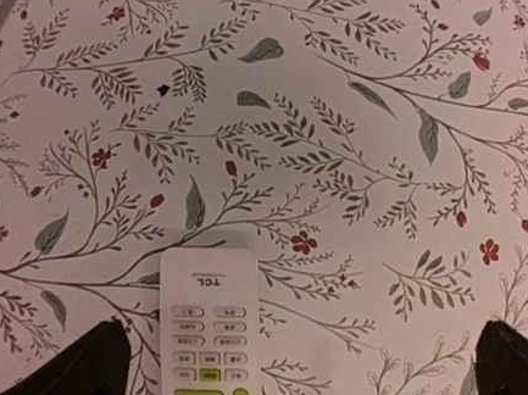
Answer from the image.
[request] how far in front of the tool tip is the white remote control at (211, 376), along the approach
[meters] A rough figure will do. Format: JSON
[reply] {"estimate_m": 0.06}
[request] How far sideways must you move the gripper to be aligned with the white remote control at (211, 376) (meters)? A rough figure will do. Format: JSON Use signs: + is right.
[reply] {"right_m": -0.05}
